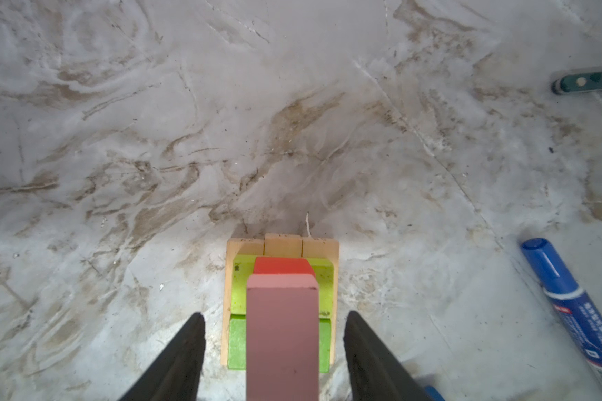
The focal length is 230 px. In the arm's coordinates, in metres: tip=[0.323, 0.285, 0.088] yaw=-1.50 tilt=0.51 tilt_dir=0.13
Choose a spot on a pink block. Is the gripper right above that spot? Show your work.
Pink block: pixel (281, 296)
Spot straight below the gripper: (272, 325)
Offset right in the image ~ 0.004 m
Offset up in the image ~ 0.012 m
Image right, in the arm's axes = (cos(yaw), sin(yaw)) = (cos(-1.50), sin(-1.50)) = (0.071, -0.997)
Image up, in the arm's axes = (-sin(yaw), cos(yaw)) = (0.997, 0.071)
Move = offset right * image right + offset up * image up = 0.004 * (0.071, -0.997) + 0.012 * (0.997, 0.071) = (0.012, -0.003) m
Target = tip + move = (0.323, 0.285) + (0.012, -0.003) = (0.335, 0.282) m
Length of the move = sqrt(0.012**2 + (-0.003)**2) = 0.012 m
Lined up (within 0.02 m)? 0.012 < 0.02, so yes
